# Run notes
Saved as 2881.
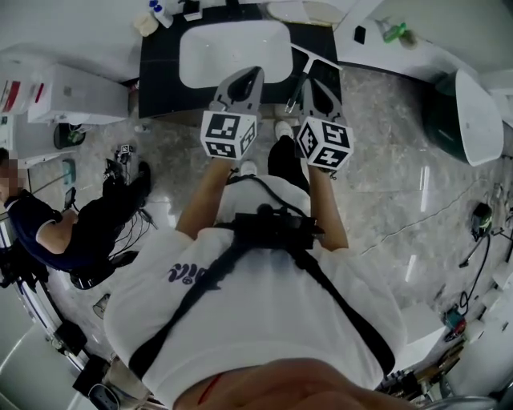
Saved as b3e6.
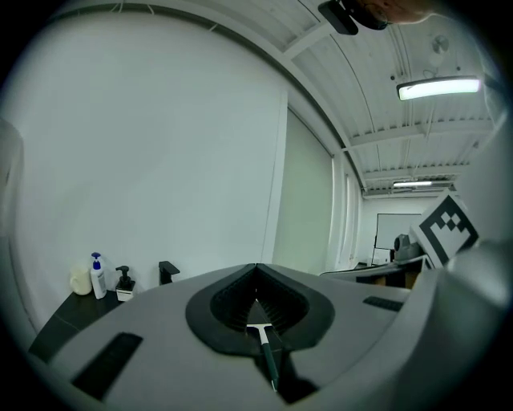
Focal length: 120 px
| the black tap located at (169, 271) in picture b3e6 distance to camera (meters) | 0.338 |
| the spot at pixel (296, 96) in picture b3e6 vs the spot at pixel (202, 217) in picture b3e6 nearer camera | spot at pixel (202, 217) in picture b3e6 |
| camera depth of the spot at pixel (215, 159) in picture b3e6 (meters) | 0.532 |
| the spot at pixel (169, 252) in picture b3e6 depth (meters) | 0.406 |
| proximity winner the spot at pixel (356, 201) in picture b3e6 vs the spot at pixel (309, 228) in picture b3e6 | spot at pixel (309, 228) in picture b3e6 |
